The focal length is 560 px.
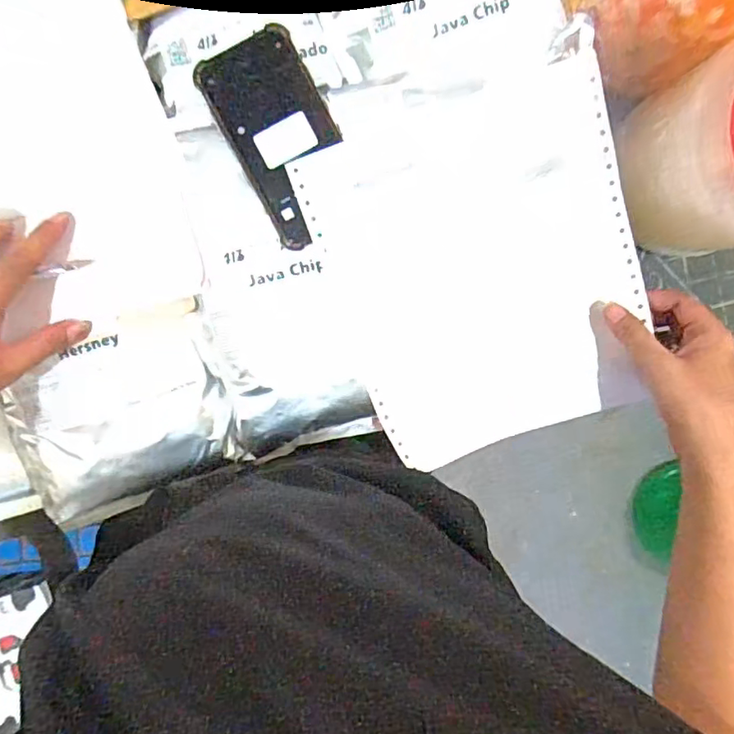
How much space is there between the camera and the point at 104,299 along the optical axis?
450 mm

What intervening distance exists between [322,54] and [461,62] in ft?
0.358

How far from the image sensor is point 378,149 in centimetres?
42.9

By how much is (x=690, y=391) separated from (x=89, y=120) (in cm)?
48.6

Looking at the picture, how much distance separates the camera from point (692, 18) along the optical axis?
0.364 meters

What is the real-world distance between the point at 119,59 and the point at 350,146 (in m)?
0.185

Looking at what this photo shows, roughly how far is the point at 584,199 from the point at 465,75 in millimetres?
132

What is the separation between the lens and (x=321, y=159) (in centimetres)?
42.6

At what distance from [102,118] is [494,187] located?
0.307 m

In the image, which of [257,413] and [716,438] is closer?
[716,438]

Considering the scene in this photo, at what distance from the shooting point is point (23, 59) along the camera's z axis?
41.5 cm

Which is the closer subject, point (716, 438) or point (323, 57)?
point (716, 438)

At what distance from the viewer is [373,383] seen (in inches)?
18.92

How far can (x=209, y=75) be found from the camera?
0.416 m

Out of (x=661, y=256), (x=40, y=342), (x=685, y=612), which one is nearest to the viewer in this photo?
(x=685, y=612)

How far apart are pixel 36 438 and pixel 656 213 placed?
1.866 feet

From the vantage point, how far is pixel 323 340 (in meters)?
0.465

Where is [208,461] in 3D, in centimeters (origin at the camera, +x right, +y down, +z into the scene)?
(-14.0, 8.4, 49.5)

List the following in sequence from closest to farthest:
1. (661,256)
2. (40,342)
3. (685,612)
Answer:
(685,612), (40,342), (661,256)

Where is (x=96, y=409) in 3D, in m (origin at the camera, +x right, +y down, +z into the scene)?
(-0.229, 0.036, 0.473)

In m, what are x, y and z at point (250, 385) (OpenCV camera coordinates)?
(-0.097, 0.015, 0.465)

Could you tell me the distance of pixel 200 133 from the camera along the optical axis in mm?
431
